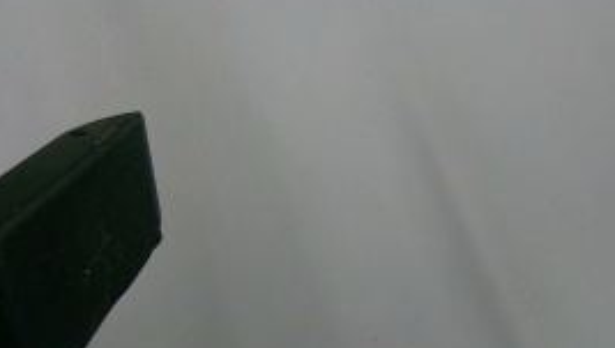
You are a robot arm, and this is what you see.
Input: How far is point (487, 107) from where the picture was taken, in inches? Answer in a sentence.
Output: The distance from the camera to point (487, 107) is 7.6 inches.
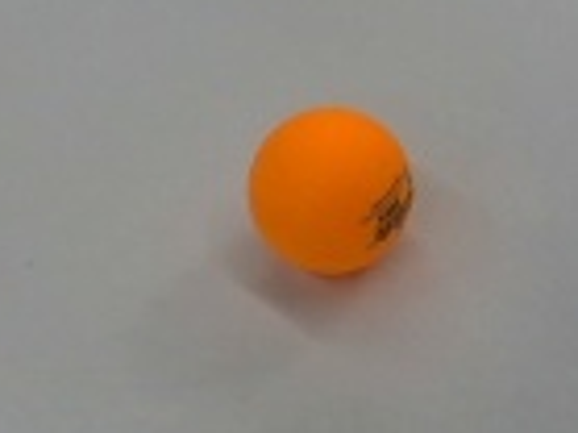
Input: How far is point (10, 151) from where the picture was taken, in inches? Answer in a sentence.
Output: The distance from the camera to point (10, 151) is 10.6 inches.
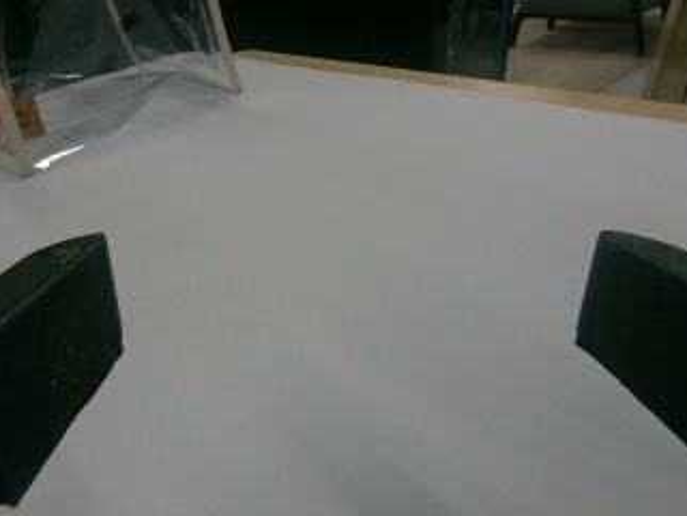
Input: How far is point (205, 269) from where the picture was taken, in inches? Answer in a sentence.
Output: The distance from the camera to point (205, 269) is 9.5 inches.
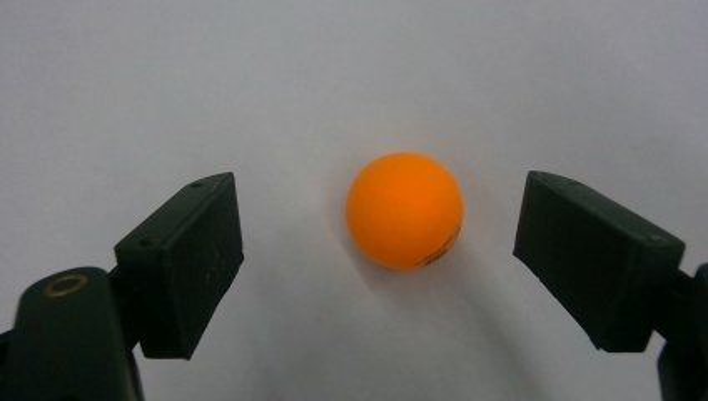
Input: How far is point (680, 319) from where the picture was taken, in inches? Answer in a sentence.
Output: The distance from the camera to point (680, 319) is 2.5 inches.
